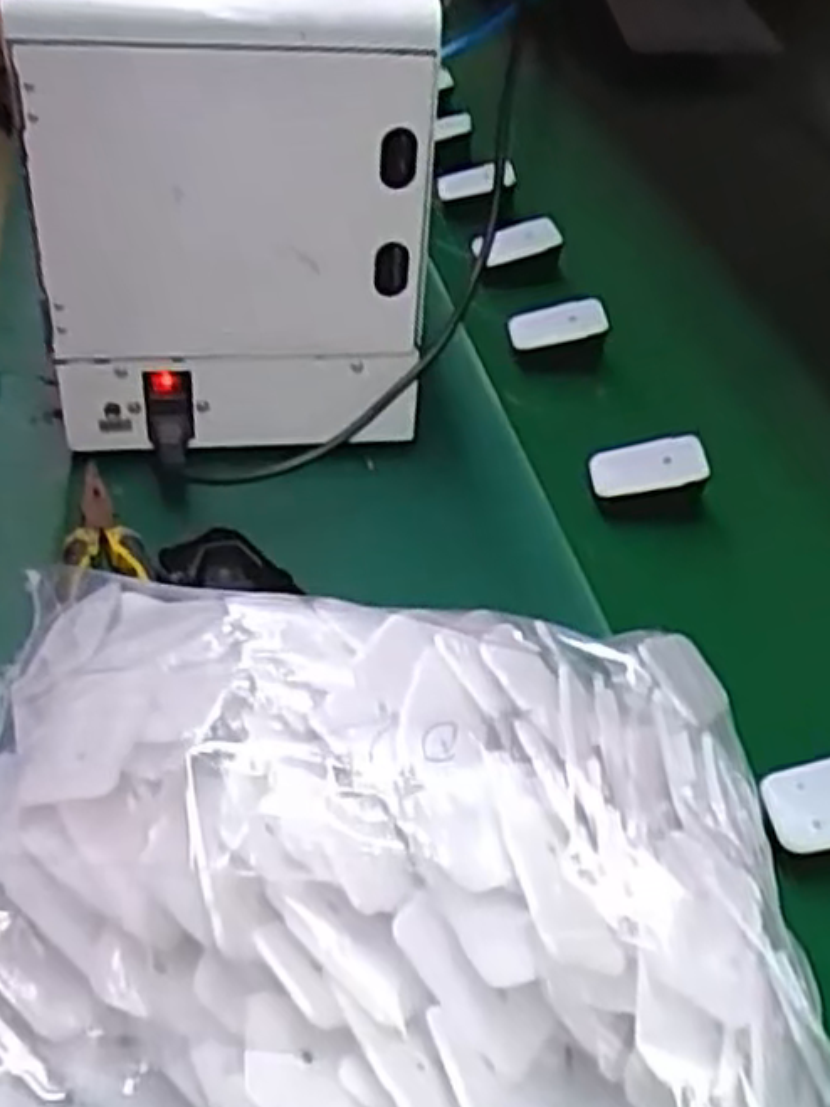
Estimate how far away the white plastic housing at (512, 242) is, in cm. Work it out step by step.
Edges: (473, 254), (558, 228)
Real size ≈ 7.2 cm
Size in pixels = √((558 - 473)² + (254 - 228)²) = 89 px
Focal length ≈ 1170 px
Distance = focal length · real size / size in pixels = 1170 · 7.2 / 89 = 94.7 cm
